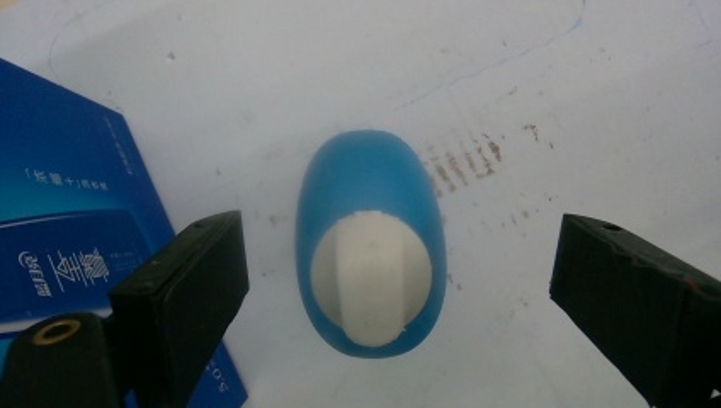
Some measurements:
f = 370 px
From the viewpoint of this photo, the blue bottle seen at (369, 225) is 0.10 metres away.
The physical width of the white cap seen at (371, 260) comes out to 0.03 metres.
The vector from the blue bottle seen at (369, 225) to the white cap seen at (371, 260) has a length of 0.01 metres.
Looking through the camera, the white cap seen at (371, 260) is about 0.09 metres away.
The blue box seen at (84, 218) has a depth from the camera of 0.20 metres.
